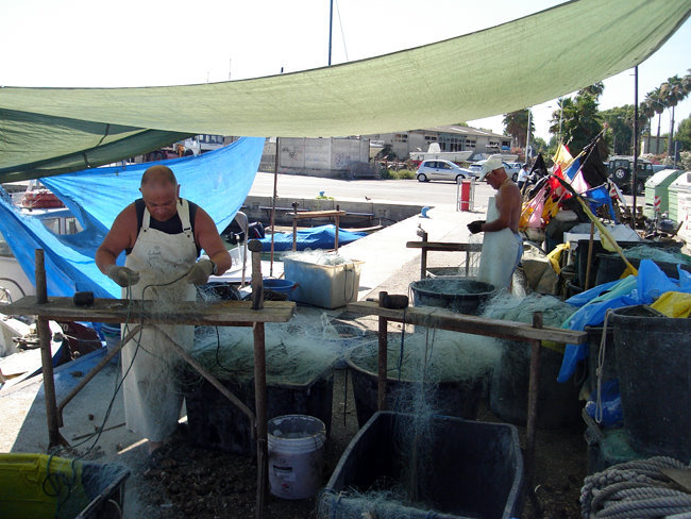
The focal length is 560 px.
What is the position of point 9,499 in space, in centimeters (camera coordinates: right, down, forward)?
(-144, 102, 240)

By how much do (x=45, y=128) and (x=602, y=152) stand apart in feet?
29.1

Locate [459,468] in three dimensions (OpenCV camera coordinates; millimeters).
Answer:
(573, 1048, 2812)

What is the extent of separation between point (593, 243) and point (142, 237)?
3505mm

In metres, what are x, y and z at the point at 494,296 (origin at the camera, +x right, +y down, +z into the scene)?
(1.17, 0.29, 4.38)

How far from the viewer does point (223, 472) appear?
330 centimetres

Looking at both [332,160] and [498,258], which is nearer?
[498,258]

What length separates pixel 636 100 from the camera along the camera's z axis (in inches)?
352

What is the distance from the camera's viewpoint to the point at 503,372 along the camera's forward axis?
12.8 feet

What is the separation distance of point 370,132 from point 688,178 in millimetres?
12459

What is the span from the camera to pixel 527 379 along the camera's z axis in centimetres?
376

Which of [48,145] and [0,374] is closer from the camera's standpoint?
[48,145]

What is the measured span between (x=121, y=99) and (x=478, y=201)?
20341 millimetres

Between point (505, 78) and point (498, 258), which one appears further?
point (498, 258)

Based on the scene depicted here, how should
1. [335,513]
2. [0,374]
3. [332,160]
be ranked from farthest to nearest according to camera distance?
[332,160]
[0,374]
[335,513]

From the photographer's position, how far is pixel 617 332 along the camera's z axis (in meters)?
2.44

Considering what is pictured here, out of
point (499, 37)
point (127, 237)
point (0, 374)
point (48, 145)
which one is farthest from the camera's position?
point (0, 374)

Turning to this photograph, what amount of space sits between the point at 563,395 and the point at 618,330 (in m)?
1.49

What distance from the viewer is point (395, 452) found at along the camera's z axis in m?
2.82

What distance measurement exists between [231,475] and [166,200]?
1.64m

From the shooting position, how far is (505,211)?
4730mm

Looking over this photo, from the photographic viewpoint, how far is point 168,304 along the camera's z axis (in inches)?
119

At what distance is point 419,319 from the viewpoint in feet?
9.80
